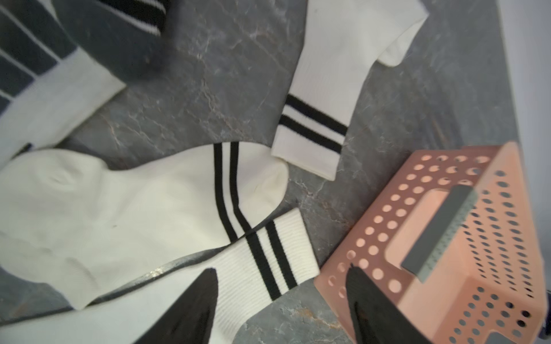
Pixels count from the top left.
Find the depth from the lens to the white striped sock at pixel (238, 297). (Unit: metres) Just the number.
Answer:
0.17
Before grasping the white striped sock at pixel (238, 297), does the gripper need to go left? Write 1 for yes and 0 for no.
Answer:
1
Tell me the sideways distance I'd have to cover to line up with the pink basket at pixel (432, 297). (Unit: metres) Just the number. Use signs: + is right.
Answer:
0.24
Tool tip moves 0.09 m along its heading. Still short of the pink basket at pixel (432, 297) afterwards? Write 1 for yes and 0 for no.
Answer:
1
